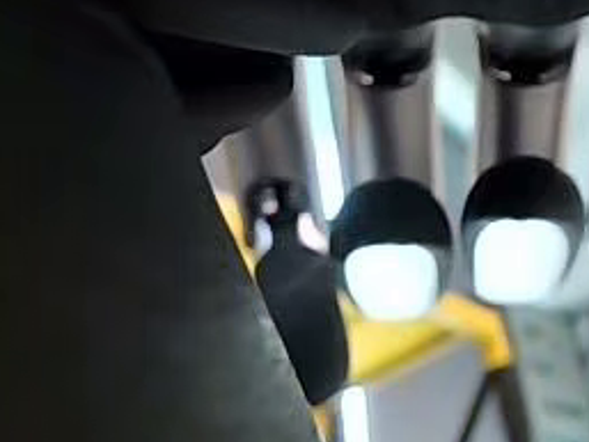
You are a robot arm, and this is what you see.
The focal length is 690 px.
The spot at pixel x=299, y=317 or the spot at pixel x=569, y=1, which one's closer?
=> spot at pixel x=569, y=1
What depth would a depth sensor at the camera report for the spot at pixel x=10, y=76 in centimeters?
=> 5
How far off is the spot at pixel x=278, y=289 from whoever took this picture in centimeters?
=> 10
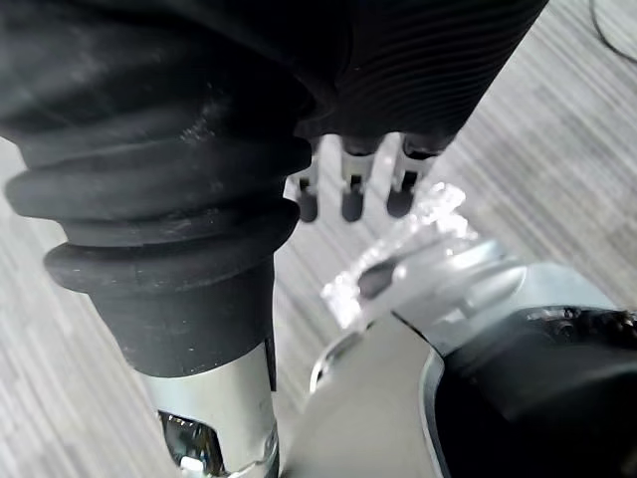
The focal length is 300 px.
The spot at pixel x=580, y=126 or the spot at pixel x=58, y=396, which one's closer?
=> spot at pixel x=580, y=126
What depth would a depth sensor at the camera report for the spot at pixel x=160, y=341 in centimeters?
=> 6
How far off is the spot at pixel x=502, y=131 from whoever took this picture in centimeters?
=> 56
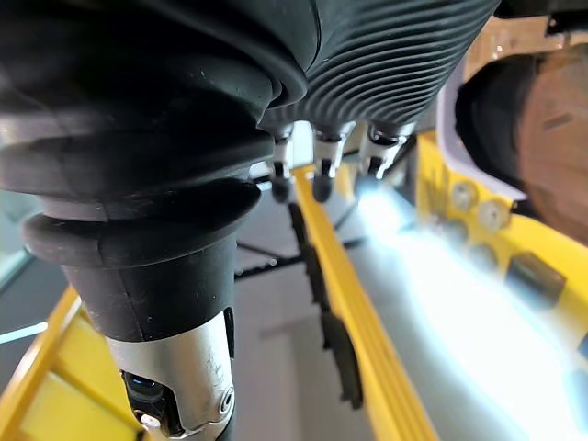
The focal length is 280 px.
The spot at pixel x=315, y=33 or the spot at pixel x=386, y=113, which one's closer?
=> spot at pixel x=315, y=33
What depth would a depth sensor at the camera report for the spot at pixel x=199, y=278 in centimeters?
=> 7
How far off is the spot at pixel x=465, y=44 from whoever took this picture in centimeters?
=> 9
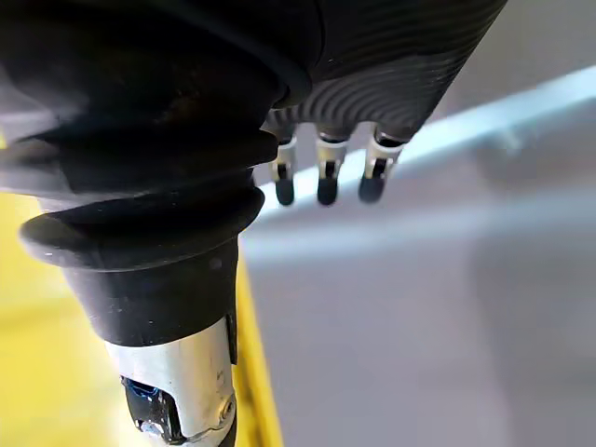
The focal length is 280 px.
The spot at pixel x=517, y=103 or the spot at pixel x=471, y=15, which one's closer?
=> spot at pixel x=471, y=15
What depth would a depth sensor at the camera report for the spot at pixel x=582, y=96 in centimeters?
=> 48
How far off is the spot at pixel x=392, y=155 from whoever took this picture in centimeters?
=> 14
